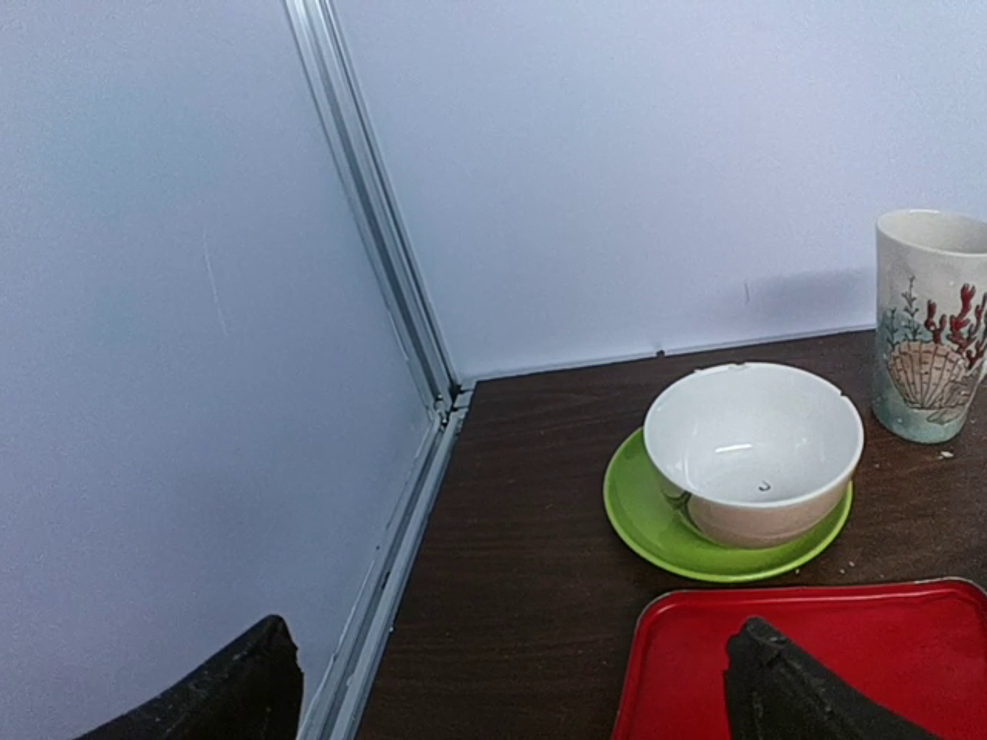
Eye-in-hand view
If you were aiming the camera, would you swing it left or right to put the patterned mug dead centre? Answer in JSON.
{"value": "right"}
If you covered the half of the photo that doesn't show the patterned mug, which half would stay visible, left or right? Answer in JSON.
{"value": "right"}
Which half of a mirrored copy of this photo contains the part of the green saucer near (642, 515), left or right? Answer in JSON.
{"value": "left"}
